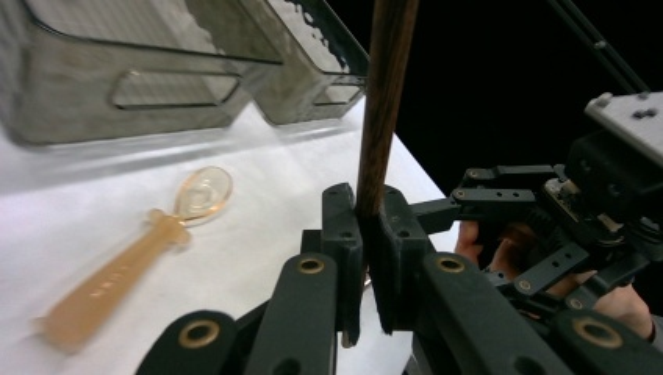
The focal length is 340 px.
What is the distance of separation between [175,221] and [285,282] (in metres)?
0.158

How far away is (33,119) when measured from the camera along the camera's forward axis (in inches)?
6.40

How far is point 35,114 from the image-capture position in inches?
6.32

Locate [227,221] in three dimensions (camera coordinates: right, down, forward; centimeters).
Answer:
(-7.2, 2.3, 23.5)

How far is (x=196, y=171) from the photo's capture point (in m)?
0.242

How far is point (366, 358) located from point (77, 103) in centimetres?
24.2

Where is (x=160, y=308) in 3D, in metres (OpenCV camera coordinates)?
(-0.089, 0.063, 0.175)

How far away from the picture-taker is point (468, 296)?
6.0cm

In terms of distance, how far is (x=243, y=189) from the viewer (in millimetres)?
262

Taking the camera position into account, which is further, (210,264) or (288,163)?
(288,163)

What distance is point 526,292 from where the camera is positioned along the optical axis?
6.30 inches

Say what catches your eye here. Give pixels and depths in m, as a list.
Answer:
- stick [383, 100]: 0.070 m

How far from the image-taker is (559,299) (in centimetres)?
16.4

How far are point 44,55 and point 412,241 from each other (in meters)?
0.163

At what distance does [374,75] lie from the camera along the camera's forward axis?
6.8cm

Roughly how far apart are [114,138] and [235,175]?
0.085m

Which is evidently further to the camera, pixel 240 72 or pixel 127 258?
pixel 240 72

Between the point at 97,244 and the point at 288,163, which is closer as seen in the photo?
the point at 97,244
